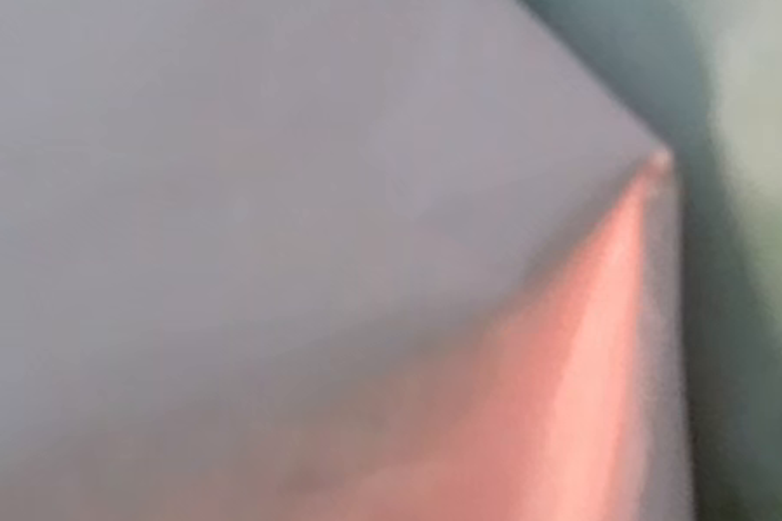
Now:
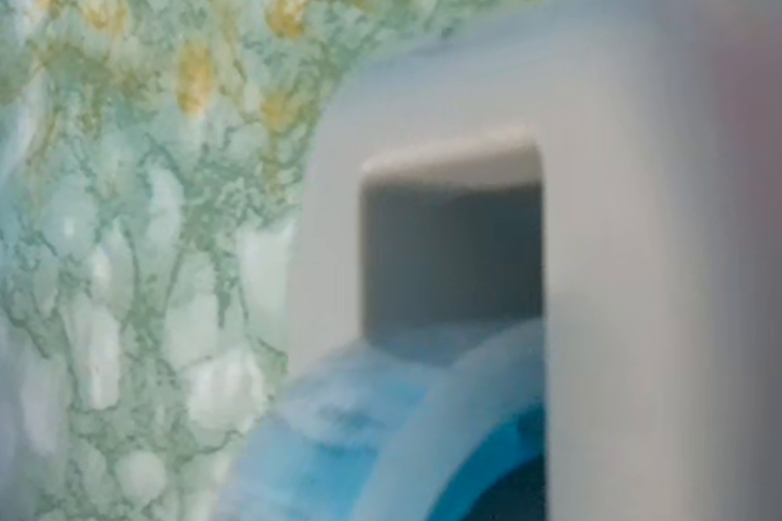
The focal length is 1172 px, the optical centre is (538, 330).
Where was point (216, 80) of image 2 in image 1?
out of view
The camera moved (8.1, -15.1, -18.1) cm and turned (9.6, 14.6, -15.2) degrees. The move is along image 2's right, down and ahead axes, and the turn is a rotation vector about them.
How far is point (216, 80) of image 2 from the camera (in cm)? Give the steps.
Match in image 1: out of view, so can't triangulate
Depth by eye ≈ 21.8 cm
